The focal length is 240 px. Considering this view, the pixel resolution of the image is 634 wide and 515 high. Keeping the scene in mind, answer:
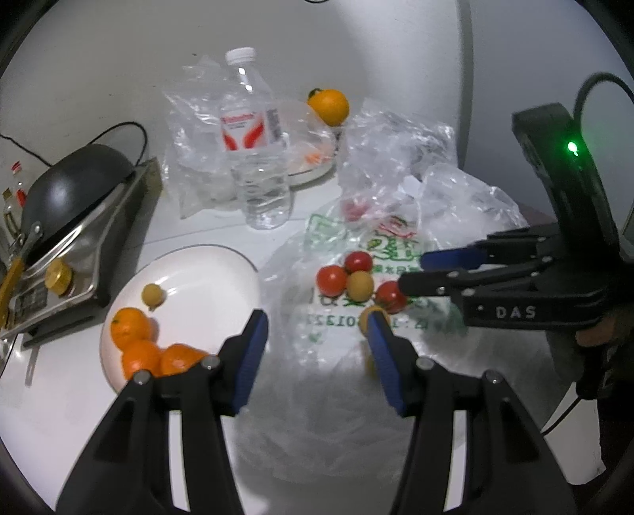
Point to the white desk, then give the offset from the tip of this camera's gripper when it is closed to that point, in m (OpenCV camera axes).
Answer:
(197, 233), offset (-0.168, -0.066, 0.187)

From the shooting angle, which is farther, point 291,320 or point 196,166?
point 196,166

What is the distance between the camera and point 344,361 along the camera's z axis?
0.170 meters

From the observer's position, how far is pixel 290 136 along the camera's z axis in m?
0.351

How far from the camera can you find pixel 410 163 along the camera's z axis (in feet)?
0.848

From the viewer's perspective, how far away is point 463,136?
726 mm

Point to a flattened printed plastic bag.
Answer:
(349, 245)

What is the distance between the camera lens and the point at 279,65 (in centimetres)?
43.7

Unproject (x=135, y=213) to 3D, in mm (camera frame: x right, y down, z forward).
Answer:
(-361, -86, 384)

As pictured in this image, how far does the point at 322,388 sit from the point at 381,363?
3.33 inches

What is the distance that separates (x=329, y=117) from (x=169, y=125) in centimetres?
32.3

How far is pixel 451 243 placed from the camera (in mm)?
250

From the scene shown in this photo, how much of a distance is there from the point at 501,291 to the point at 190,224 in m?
0.382

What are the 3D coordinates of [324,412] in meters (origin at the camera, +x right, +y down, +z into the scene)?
(0.006, 0.106, 0.139)

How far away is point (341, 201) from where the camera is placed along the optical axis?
25.6 centimetres

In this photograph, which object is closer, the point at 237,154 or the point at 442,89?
the point at 237,154

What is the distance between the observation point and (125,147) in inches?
16.17

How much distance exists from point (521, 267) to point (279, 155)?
10.19 inches

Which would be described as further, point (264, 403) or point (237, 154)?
point (237, 154)

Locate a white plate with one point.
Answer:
[206, 277]
